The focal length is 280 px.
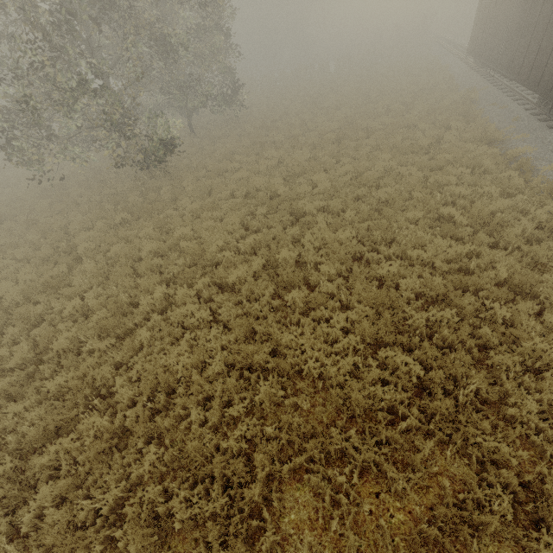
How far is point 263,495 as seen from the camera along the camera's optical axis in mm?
4367

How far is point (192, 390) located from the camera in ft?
18.0

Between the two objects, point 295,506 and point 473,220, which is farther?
point 473,220

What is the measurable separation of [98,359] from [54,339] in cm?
140

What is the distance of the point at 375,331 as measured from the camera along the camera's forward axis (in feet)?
19.5

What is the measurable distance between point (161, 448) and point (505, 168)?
14471 mm

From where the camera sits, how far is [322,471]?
4.54m

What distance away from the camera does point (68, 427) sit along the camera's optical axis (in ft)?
18.6

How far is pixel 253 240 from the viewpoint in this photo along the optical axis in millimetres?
9320

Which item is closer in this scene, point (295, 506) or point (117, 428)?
point (295, 506)

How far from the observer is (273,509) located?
171 inches

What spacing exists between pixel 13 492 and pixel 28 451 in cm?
117

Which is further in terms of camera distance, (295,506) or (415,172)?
(415,172)

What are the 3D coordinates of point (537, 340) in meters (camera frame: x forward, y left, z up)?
(5.06, -4.79, -1.18)

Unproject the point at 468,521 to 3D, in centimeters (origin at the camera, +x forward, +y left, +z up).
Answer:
(382, -266, -339)

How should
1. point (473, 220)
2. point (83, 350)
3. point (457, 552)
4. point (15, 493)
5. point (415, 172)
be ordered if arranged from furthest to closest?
point (415, 172)
point (473, 220)
point (83, 350)
point (15, 493)
point (457, 552)

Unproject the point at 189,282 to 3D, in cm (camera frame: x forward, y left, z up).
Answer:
(823, 259, -17)

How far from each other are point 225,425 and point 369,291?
4.57 meters

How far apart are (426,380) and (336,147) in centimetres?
1305

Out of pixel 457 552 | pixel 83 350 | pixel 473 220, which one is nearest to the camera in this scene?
pixel 457 552

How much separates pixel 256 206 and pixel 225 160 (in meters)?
6.80

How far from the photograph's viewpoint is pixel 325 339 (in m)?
6.28
